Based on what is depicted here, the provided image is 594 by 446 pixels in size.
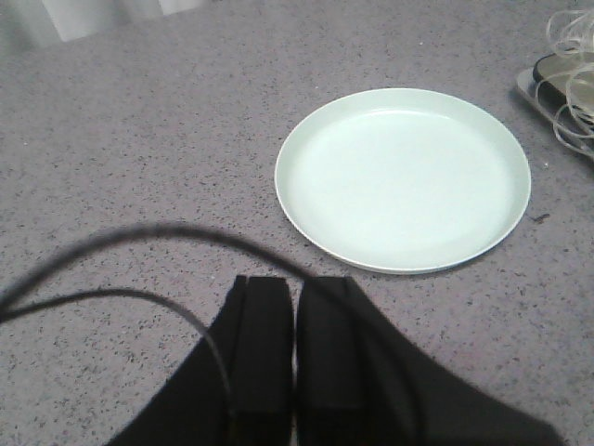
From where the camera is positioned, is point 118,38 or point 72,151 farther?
point 118,38

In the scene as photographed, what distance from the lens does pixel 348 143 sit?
0.383m

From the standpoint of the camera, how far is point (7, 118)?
1.536 feet

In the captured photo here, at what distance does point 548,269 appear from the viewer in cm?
29.4

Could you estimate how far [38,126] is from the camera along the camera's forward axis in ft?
1.490

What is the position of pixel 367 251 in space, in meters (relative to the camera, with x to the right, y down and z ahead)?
(0.048, 0.034, 0.313)

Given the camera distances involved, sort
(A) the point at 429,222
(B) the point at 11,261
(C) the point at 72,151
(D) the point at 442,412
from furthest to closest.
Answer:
1. (C) the point at 72,151
2. (B) the point at 11,261
3. (A) the point at 429,222
4. (D) the point at 442,412

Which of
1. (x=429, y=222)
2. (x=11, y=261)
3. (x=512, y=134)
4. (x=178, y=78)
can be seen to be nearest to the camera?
(x=429, y=222)

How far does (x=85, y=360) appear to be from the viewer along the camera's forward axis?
290 millimetres

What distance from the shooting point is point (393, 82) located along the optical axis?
17.15 inches

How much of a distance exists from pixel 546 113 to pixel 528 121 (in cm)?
2.5

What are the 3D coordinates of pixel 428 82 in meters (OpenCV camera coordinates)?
(0.123, -0.113, 0.430)

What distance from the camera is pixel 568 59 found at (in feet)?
1.212

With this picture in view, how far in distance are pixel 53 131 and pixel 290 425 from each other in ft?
1.480

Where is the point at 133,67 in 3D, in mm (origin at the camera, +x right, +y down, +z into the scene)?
(-181, -149, 504)

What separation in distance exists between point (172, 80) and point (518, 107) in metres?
0.336

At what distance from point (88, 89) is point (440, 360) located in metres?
0.431

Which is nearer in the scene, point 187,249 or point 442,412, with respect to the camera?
point 442,412

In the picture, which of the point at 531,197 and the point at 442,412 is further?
the point at 531,197

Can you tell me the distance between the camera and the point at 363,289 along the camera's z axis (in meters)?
0.298

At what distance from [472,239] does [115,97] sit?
1.219 feet

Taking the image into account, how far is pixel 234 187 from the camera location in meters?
0.372

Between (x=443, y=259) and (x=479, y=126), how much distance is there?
126 millimetres
